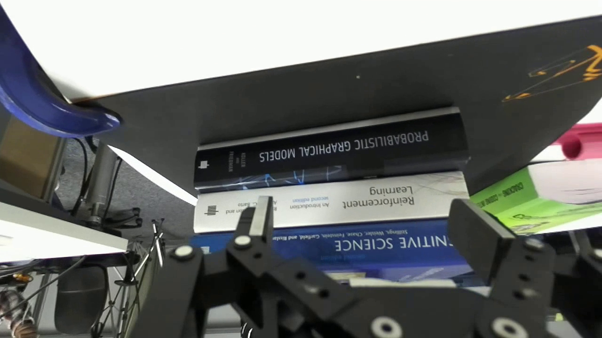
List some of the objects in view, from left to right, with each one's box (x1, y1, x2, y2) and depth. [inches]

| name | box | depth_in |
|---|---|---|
| blue plastic object | [0, 7, 120, 138] | 8.3 |
| black office chair | [55, 266, 109, 334] | 99.3 |
| blue book | [191, 219, 472, 282] | 10.2 |
| black book | [194, 108, 469, 193] | 10.3 |
| white book | [194, 171, 468, 233] | 10.5 |
| green book | [470, 159, 602, 235] | 14.9 |
| pink plastic object | [554, 123, 602, 160] | 12.6 |

